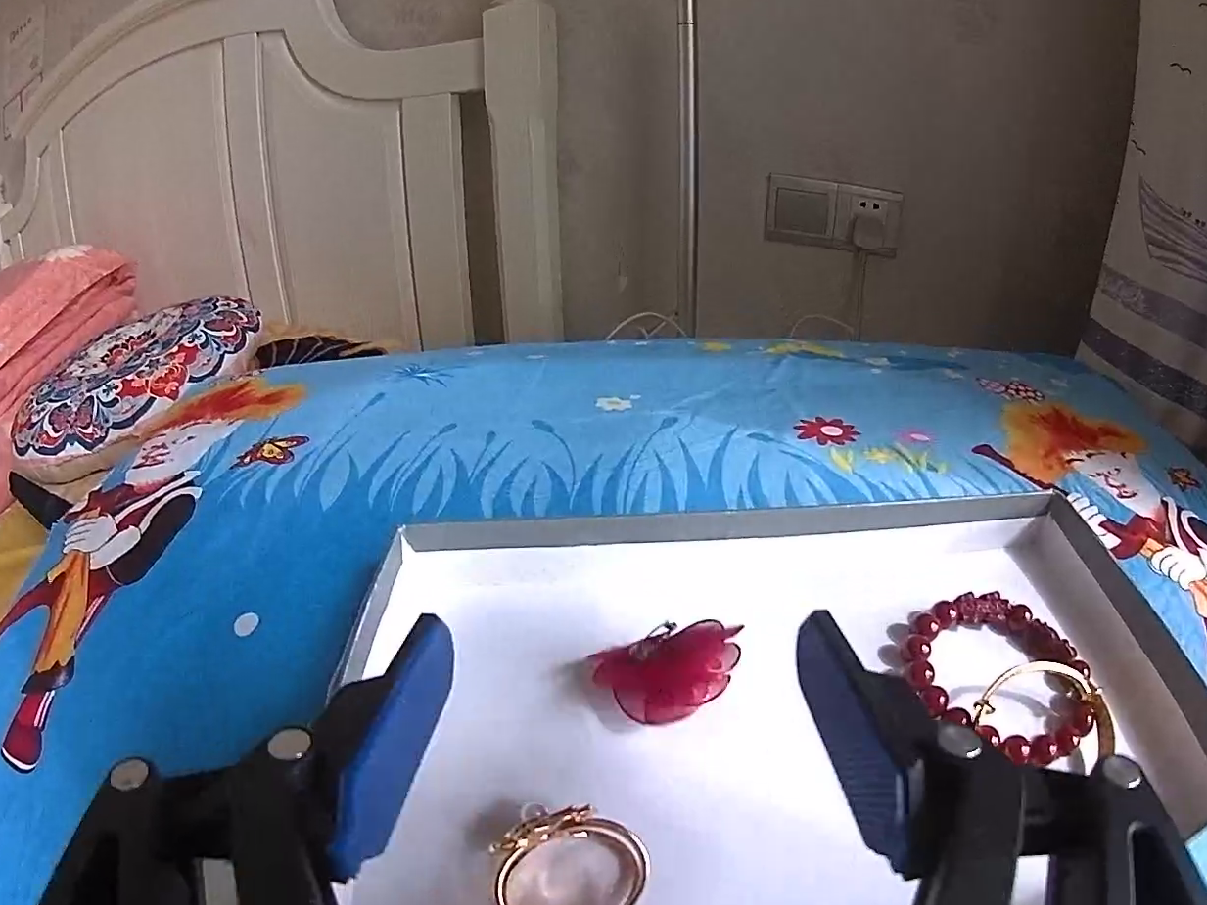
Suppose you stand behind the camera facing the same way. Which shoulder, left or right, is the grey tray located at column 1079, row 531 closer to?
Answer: right
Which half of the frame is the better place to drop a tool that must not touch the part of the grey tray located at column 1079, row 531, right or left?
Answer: left
